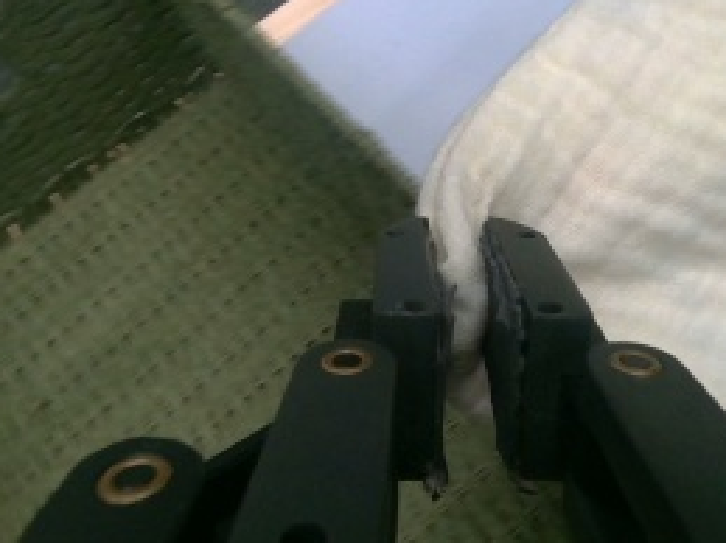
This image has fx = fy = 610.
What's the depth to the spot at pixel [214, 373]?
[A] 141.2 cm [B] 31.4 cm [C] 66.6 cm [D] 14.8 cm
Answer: [B] 31.4 cm
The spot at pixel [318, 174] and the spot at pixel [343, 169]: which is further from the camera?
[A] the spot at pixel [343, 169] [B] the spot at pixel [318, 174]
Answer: [B] the spot at pixel [318, 174]
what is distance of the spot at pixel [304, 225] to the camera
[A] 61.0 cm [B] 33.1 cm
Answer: [B] 33.1 cm
